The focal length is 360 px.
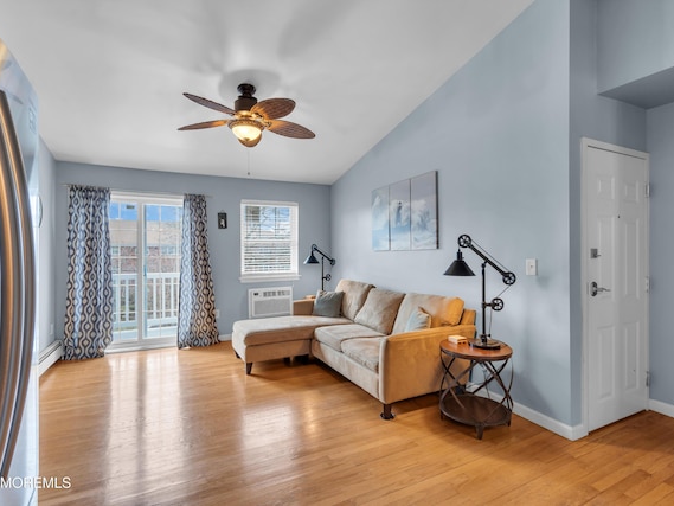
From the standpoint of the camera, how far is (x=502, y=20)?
9.17ft

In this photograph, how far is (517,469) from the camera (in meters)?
2.11

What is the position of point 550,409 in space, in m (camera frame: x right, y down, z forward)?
(1.53, 1.12, 2.57)

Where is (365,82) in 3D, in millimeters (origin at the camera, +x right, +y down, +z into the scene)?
(263, -1592, 3317)

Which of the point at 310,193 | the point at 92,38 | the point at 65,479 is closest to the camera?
the point at 65,479

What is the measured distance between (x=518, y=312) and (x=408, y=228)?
5.04 ft

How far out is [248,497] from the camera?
6.17 feet

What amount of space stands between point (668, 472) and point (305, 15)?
12.0ft

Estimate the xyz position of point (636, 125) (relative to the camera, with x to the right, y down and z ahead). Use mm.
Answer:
(2359, -1008, 2834)

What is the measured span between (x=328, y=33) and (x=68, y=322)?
4.31 m

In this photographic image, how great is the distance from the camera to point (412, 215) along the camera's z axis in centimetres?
394

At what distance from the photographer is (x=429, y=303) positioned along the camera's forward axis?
3.37m

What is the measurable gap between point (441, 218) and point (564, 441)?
6.72 ft

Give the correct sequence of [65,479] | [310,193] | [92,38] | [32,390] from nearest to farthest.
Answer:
[32,390]
[65,479]
[92,38]
[310,193]

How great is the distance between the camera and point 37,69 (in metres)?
2.65

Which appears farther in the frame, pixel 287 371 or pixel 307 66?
pixel 287 371

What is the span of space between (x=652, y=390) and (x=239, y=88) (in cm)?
419

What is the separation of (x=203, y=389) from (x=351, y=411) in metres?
1.45

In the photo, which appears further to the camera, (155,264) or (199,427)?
(155,264)

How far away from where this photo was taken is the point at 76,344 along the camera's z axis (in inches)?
167

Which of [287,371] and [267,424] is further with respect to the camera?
[287,371]

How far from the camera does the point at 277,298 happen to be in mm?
5486

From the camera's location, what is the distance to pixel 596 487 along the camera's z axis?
1.96m
